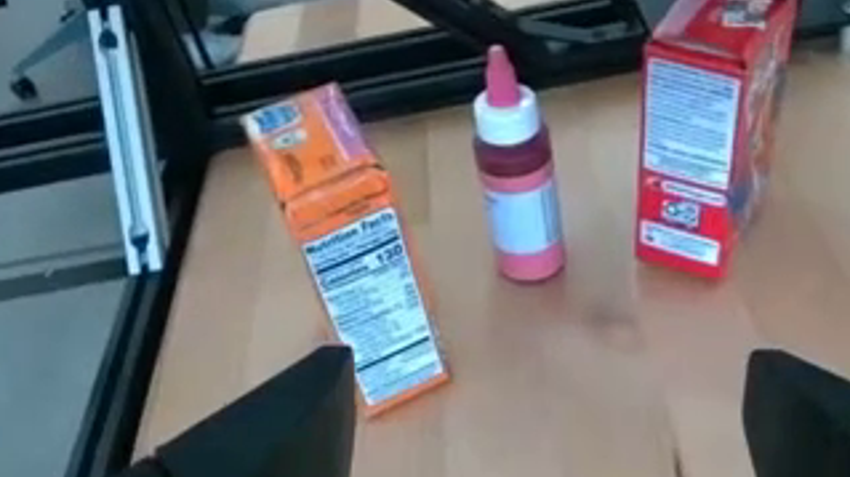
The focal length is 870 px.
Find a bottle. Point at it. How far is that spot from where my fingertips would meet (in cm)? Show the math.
Where the fingertips would meet: pixel (561, 386), depth ≈ 10.9 cm
Bottle: pixel (515, 147), depth ≈ 37.2 cm
Ahead = object depth − fingertip depth = 37.2 − 10.9 = 26.3 cm
Right of the fingertips ≈ 0.6 cm
Down from the fingertips ≈ -5.8 cm
Straight-line distance = √(ahead² + right² + down²) = √(26.3² + 0.6² + (-5.8)²) = 26.9 cm
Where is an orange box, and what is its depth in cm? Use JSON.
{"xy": [331, 182], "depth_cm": 30.5}
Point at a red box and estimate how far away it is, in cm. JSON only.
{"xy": [715, 54], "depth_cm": 32.4}
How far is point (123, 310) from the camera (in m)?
0.456
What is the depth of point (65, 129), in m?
0.581
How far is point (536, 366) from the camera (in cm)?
38.5
